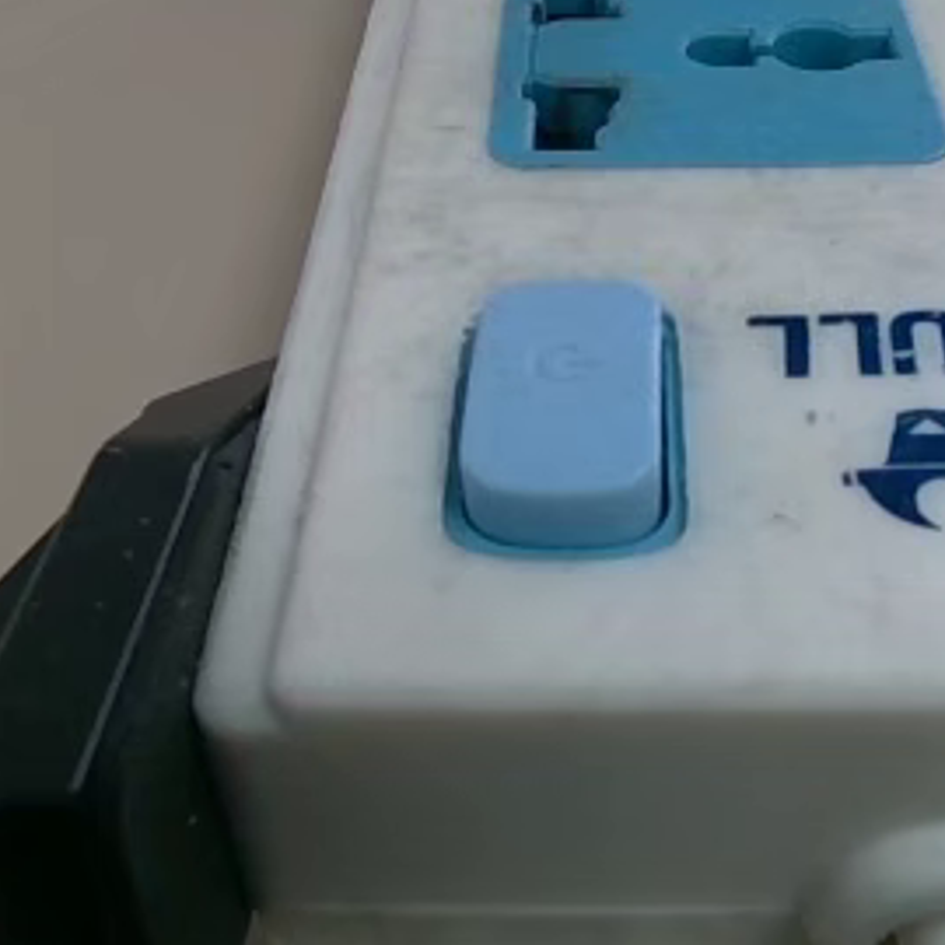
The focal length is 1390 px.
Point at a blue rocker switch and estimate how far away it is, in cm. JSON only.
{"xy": [558, 449], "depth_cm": 7.2}
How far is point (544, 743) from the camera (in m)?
0.066
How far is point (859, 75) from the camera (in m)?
0.106
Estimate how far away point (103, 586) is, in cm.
6.8
